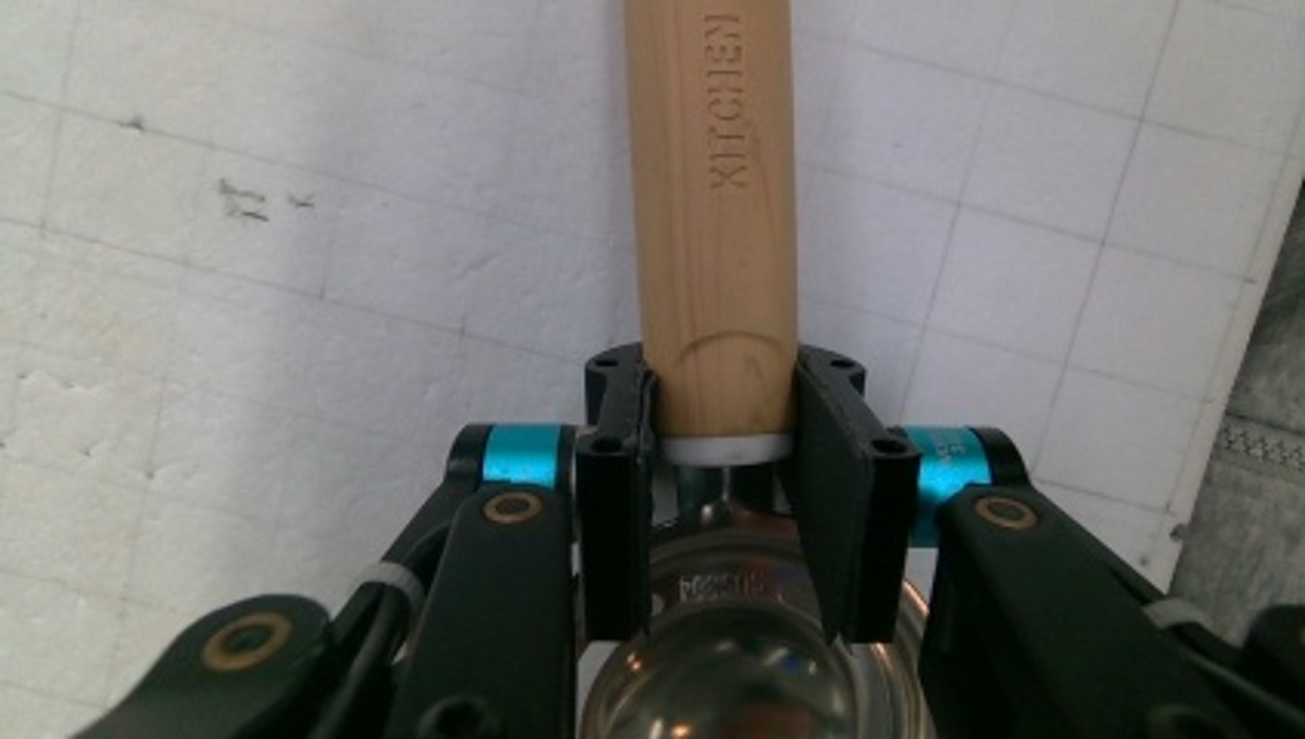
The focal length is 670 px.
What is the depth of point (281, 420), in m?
0.111
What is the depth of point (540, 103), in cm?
10.6
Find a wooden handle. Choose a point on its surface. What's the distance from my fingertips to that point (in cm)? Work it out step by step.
Where the fingertips would meet: at (709, 413), depth ≈ 11.4 cm
Wooden handle: at (709, 66), depth ≈ 8.0 cm
Ahead = object depth − fingertip depth = 8.0 − 11.4 = -3.4 cm
Right of the fingertips ≈ -0.3 cm
Down from the fingertips ≈ -4.4 cm
Total distance = √(ahead² + right² + down²) = √((-3.4)² + (-0.3)² + (-4.4)²) = 5.6 cm
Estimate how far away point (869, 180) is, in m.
0.106
